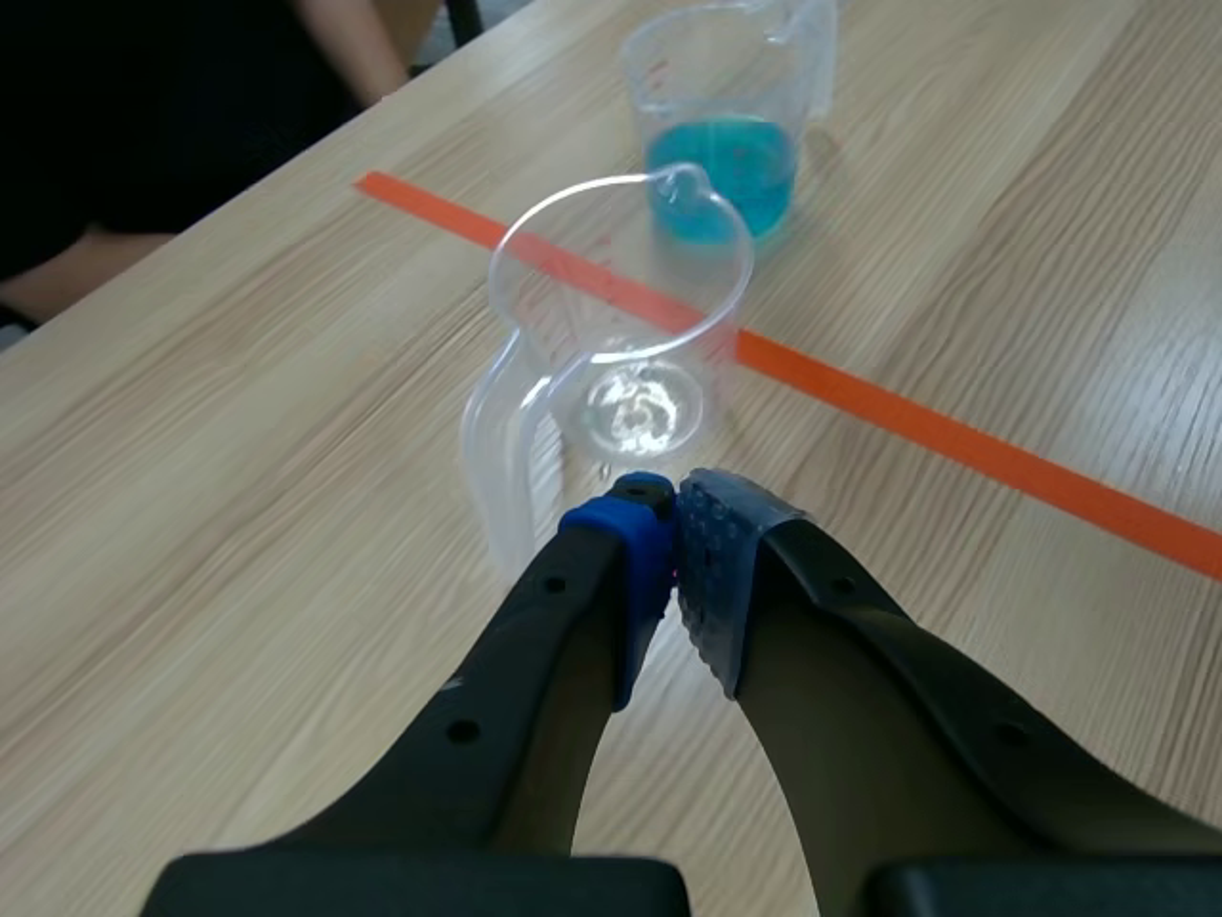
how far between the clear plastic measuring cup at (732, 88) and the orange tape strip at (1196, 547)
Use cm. Roughly 30.4cm.
